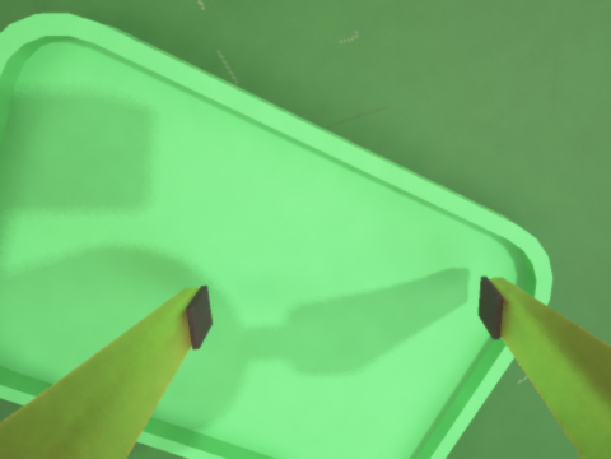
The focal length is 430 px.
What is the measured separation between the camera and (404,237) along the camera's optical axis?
5.63 inches

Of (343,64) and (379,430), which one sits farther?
(379,430)

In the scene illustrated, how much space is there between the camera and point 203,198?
0.14m

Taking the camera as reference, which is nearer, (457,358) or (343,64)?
(343,64)

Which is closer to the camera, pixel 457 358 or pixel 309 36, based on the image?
pixel 309 36

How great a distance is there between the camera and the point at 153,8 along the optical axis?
12.8 centimetres

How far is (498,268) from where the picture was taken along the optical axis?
0.475ft

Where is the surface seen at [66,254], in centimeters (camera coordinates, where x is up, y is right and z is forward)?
(-0.8, -7.8, 15.0)

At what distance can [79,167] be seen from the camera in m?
0.14

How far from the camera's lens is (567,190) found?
138mm

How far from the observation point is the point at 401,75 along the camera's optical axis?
0.13 m

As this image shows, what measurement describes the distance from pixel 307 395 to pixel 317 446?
0.97 inches

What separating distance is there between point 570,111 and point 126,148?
140 mm

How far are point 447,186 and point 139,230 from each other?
102 mm

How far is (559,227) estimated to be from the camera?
0.468 ft

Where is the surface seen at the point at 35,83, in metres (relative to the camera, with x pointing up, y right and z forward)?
(0.042, -0.078, 0.133)

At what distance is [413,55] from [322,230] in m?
0.06

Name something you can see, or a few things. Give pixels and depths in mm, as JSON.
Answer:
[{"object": "tray", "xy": [236, 213], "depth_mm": 143}]
